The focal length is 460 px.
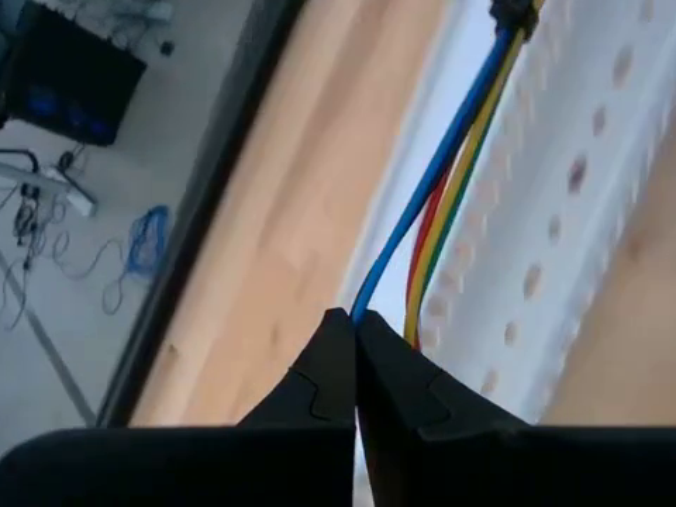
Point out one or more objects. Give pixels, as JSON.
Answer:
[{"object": "cables", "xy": [448, 199]}]

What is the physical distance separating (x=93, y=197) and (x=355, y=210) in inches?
89.98

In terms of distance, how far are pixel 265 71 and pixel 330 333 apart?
0.301 m

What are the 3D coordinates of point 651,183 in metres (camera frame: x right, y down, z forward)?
(0.128, -0.029, 0.193)

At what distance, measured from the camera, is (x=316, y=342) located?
8.6cm

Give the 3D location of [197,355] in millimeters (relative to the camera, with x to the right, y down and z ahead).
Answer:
(-105, 76, 334)

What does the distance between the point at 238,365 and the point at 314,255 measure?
0.094m

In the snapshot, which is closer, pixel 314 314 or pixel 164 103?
pixel 314 314

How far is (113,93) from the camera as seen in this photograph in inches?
83.95

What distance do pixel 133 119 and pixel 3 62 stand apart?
55.1 cm

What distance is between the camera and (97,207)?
215.4 centimetres

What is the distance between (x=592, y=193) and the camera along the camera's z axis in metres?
0.205

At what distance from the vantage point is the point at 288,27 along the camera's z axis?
1.124 feet

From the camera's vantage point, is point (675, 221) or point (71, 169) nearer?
point (675, 221)

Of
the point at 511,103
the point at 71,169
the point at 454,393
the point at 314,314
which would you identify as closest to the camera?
the point at 454,393

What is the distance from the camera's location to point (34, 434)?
2042 mm

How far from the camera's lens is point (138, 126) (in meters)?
2.093

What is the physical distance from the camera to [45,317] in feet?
7.296
